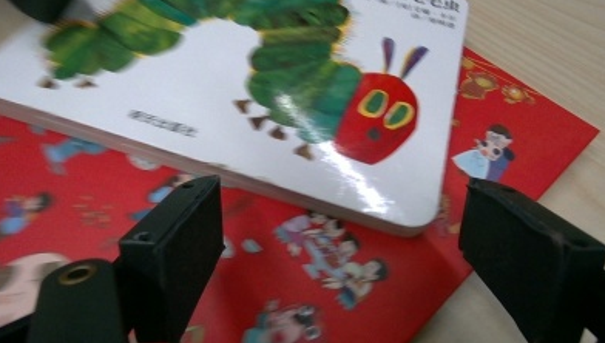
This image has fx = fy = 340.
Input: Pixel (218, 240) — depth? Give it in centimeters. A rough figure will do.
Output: 9 cm
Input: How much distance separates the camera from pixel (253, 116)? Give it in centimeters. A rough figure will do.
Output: 12 cm
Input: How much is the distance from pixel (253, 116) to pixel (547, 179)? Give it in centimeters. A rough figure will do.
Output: 11 cm
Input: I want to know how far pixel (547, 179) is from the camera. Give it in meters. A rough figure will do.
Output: 0.12 m
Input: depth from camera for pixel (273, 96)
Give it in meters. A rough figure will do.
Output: 0.12 m
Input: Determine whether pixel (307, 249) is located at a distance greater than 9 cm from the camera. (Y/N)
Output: Y
